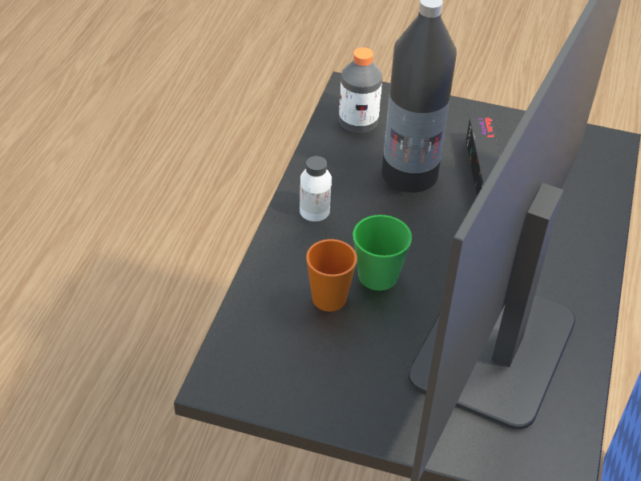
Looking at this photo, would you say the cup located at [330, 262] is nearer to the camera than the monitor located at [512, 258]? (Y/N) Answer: N.
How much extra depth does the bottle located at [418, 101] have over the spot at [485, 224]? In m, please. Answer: 0.54 metres.
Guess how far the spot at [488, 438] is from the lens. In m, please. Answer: 1.28 metres.
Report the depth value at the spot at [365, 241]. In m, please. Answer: 1.45 metres.
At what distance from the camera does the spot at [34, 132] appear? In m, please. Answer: 3.05 metres.
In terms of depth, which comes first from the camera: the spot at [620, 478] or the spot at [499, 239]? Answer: The spot at [499, 239].
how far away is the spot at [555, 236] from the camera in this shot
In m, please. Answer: 1.53 metres.
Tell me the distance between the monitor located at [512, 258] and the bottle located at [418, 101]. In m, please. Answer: 0.35 metres.
